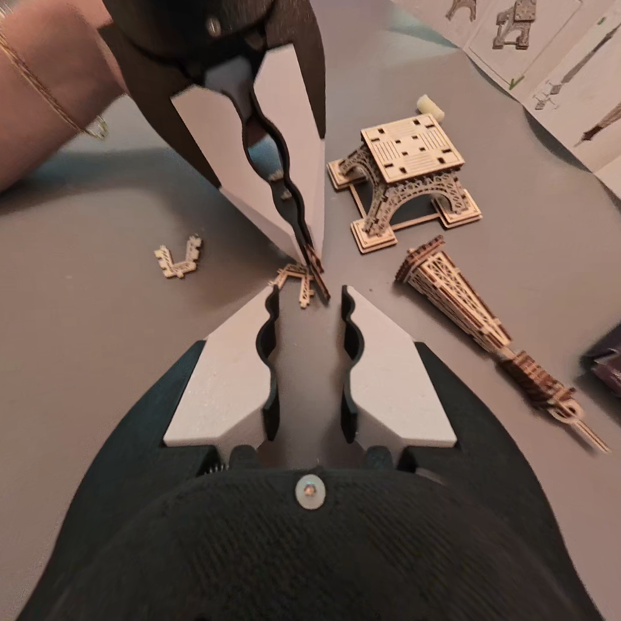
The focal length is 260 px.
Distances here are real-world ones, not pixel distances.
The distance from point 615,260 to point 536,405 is 4.2 inches.
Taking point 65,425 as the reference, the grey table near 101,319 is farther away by 0.9 inches.
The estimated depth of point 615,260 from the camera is 6.1 inches.
